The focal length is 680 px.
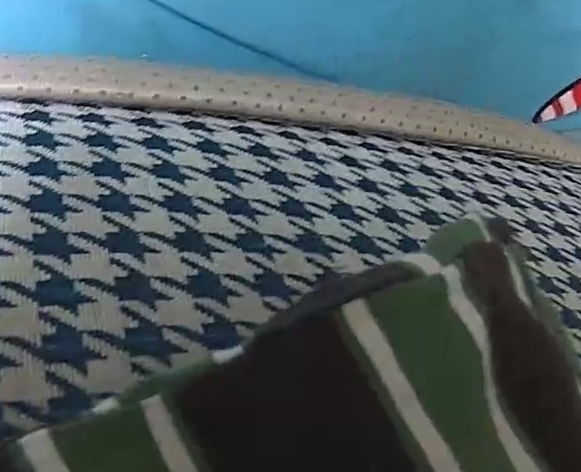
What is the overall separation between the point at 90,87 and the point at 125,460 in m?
0.227

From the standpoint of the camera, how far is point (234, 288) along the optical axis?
9.10 inches

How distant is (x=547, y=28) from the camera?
46.0cm

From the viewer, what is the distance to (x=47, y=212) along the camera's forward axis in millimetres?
229

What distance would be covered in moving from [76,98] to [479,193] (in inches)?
8.50

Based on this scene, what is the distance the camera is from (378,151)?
0.368 m

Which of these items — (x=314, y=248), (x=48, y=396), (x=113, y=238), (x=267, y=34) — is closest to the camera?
(x=48, y=396)

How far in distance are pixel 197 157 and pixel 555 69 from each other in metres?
0.318

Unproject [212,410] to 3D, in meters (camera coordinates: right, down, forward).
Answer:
(-0.016, 0.035, 0.131)

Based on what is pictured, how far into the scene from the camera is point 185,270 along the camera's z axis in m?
0.229

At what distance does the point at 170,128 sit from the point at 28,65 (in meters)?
0.078

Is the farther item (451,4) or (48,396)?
(451,4)

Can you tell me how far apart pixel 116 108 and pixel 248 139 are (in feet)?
0.213

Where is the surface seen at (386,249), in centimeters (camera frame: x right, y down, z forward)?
(4.0, 0.5, 28.3)

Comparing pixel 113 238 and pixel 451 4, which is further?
pixel 451 4

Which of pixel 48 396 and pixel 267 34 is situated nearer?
pixel 48 396

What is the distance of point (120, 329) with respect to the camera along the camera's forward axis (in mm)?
199

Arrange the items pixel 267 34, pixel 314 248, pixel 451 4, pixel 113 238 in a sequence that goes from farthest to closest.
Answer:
pixel 451 4 > pixel 267 34 > pixel 314 248 > pixel 113 238

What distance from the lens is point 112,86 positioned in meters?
0.313

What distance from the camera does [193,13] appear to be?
0.343 m

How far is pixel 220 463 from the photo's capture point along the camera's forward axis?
0.403 ft

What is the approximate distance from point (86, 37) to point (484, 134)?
0.839 feet

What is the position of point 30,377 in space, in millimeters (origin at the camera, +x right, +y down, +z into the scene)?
(-72, 37, 175)
